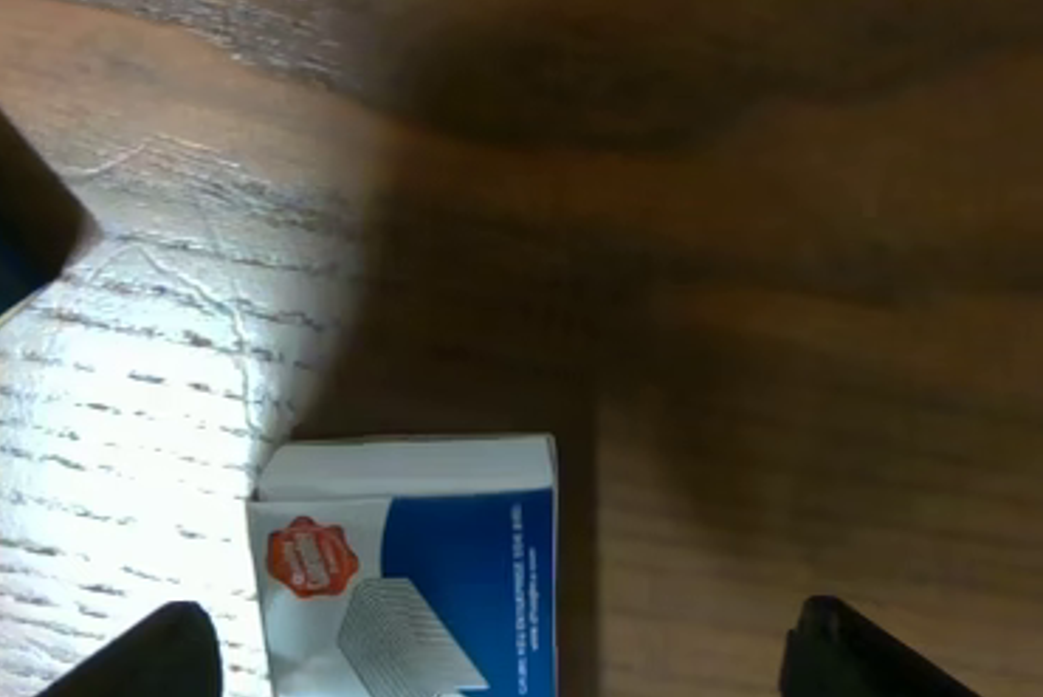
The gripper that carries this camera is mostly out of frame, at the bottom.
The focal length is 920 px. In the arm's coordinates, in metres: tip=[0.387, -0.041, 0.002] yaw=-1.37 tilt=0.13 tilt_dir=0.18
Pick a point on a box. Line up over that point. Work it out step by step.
Box: pixel (401, 526)
Where the gripper would land: (488, 673)
Offset right in the picture ≈ -0.009 m
Offset up in the picture ≈ 0.017 m
Picture right, in the arm's axes = (cos(yaw), sin(yaw)) = (cos(-1.37), sin(-1.37)) = (0.199, -0.980)
Picture up, in the arm's axes = (-sin(yaw), cos(yaw)) = (0.980, 0.199)
Move = offset right · picture right + offset up · picture up = -0.009 · (0.199, -0.980) + 0.017 · (0.980, 0.199) = (0.015, 0.012) m
Goal = tip + move = (0.387, -0.041) + (0.015, 0.012) = (0.402, -0.029) m
Distance to move = √(0.015² + 0.012²) = 0.019 m
Lined up before moving (within 0.02 m)? 0.019 < 0.02, so yes
